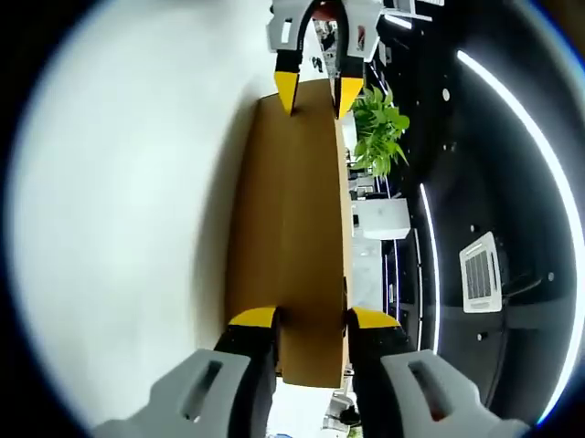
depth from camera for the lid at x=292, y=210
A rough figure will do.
approx. 13 centimetres

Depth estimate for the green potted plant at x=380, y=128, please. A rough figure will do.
approx. 60 centimetres

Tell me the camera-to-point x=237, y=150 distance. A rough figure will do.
approx. 16 centimetres

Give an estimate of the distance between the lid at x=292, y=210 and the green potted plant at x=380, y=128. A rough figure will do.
approx. 64 centimetres

